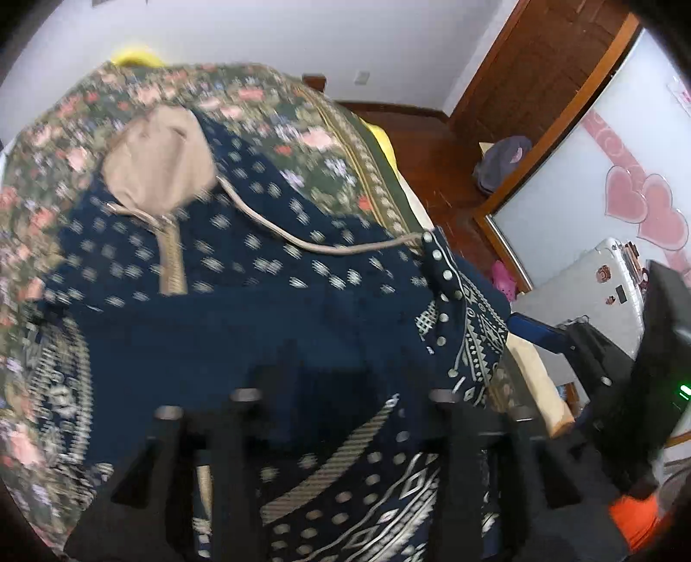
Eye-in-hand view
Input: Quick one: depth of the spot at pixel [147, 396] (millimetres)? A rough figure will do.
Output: 147 mm
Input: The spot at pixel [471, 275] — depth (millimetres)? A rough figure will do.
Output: 317 mm
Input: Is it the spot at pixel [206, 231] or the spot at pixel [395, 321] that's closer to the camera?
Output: the spot at pixel [206, 231]
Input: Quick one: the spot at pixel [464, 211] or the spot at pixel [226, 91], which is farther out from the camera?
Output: the spot at pixel [464, 211]
